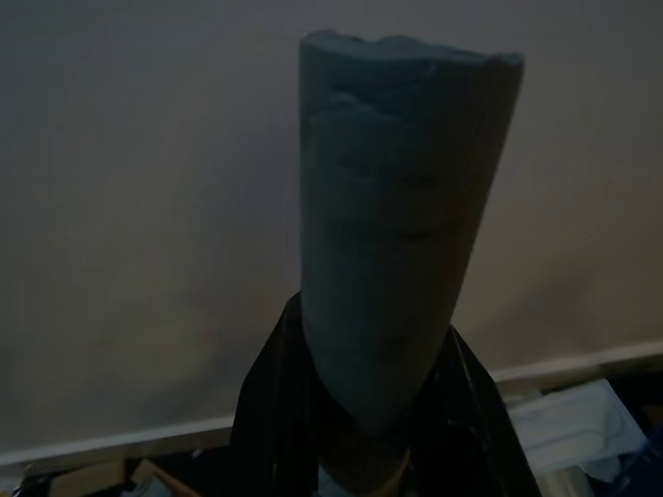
<question>Say the depth of the spot at pixel (595, 424).
[1] 56 inches [2] 16 inches [3] 37 inches [4] 24 inches</question>
<answer>4</answer>
<question>Say the depth of the spot at pixel (373, 198).
[1] 2 inches [2] 4 inches</question>
<answer>1</answer>
<question>Say the depth of the spot at pixel (498, 400).
[1] 1 inch [2] 5 inches [3] 3 inches [4] 10 inches</question>
<answer>3</answer>
<question>Say the depth of the spot at pixel (124, 21).
[1] 8 inches [2] 14 inches [3] 24 inches [4] 40 inches</question>
<answer>1</answer>
<question>Say the depth of the spot at pixel (162, 91).
[1] 15 inches [2] 9 inches</question>
<answer>2</answer>
<question>The spot at pixel (373, 198) and the spot at pixel (595, 424): distance?
[1] 9 inches [2] 28 inches [3] 51 inches [4] 16 inches</question>
<answer>2</answer>
